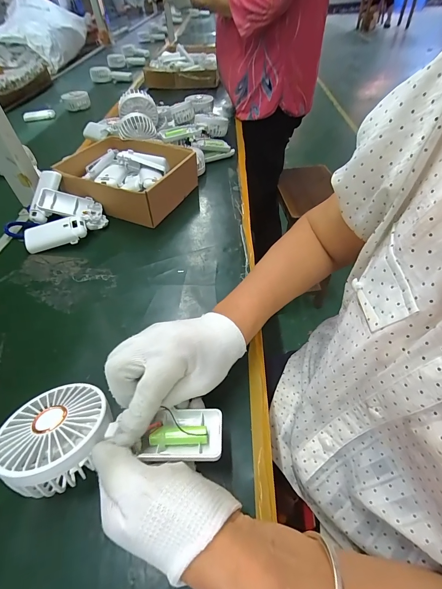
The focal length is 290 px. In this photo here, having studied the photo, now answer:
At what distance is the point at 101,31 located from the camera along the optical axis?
1698mm

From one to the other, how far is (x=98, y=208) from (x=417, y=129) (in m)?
0.469

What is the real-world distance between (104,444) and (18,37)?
167.9 centimetres

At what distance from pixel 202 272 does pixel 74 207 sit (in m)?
0.255

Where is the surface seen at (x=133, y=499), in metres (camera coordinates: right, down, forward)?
(-0.056, 0.131, 0.184)

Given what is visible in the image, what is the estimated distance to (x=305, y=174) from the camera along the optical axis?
3.382ft

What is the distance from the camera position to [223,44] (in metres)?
0.797

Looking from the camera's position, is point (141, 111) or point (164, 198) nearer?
point (164, 198)

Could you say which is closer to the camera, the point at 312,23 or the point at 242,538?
the point at 242,538

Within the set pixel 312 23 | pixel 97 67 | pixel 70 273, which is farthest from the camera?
pixel 97 67

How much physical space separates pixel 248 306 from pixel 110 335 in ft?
0.590

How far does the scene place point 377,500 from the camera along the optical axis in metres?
0.260

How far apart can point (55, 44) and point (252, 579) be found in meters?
1.860

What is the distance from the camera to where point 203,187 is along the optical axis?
1.967 feet

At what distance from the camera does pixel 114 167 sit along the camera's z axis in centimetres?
55.7

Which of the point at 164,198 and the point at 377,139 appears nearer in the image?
the point at 377,139

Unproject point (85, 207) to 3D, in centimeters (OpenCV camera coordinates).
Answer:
(-23.6, -15.2, 50.3)

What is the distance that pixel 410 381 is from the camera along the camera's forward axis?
208 mm

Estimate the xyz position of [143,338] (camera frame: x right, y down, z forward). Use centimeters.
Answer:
(-7.0, 3.9, 25.8)

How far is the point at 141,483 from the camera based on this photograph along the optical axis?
18.7 centimetres

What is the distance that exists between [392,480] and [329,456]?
0.223ft

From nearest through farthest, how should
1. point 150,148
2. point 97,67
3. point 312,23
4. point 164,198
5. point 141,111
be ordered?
point 164,198, point 150,148, point 141,111, point 312,23, point 97,67

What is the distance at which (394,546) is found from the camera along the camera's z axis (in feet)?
0.848
